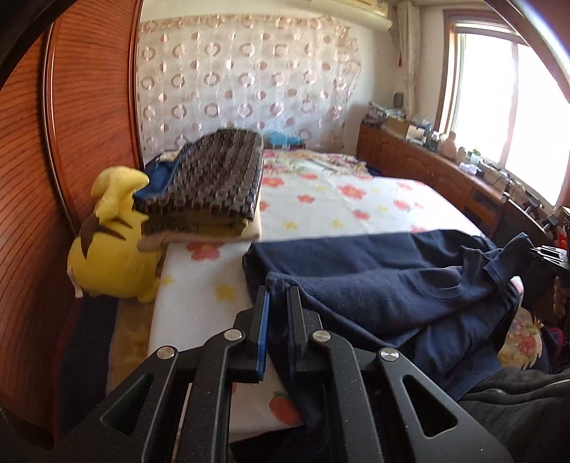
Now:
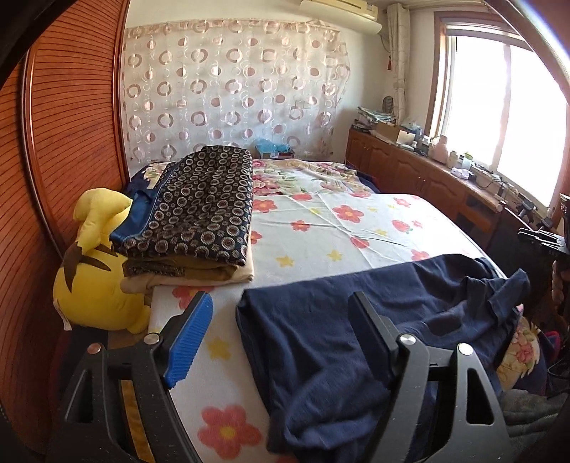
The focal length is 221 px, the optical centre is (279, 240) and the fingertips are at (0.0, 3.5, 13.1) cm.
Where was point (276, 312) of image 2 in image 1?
[279, 258]
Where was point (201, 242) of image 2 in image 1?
[215, 198]
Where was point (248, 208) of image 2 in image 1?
[258, 176]
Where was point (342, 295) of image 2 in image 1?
[341, 251]
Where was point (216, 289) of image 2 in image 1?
[226, 244]
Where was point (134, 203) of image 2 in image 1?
[154, 173]
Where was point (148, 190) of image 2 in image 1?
[167, 162]
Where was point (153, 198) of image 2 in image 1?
[172, 167]
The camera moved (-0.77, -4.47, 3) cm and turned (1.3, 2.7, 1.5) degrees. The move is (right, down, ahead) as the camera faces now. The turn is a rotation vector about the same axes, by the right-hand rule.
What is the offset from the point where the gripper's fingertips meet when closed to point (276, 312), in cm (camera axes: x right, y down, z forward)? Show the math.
Match in image 1: (279, 258)
Lens distortion: small
Without the rotation = (279, 258) rotated by (-1.3, -2.7, -1.5) degrees = (269, 263)
Shift in y = 263 - 312 = -49 px
Pixels from centre = 263 - 240 = 23 px
Depth = (focal length * move down - pixels from centre * move ahead) / shift = (221 * (-4.47) - 23 * 3) / (-49) = (-987.87 - 69) / (-49) = -1056.87 / (-49) = 21.6 cm
Right of the camera: about -0.3 cm
Down from the camera: about 7.4 cm
Offset = (right, down, depth) - fingertips = (-0.3, 7.4, 21.6) - (0.0, 3.5, 13.1) = (-0.3, 3.9, 8.5) cm
Between the fingers? no
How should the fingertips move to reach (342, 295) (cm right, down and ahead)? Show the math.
Match in image 1: (341, 251)
Lens distortion: small
Without the rotation = (341, 251) rotated by (-1.3, -2.7, -1.5) degrees = (330, 254)
Shift in y = 254 - 295 = -41 px
Pixels from centre = 254 - 240 = 14 px
Depth = (focal length * move down - pixels from centre * move ahead) / shift = (221 * (-4.47) - 14 * 3) / (-41) = (-987.87 - 42) / (-41) = -1029.87 / (-41) = 25.1 cm
Right of the camera: about 7.6 cm
Down from the camera: about 6.6 cm
Offset = (right, down, depth) - fingertips = (7.6, 6.6, 25.1) - (0.0, 3.5, 13.1) = (7.6, 3.1, 12.0) cm
Between the fingers? no
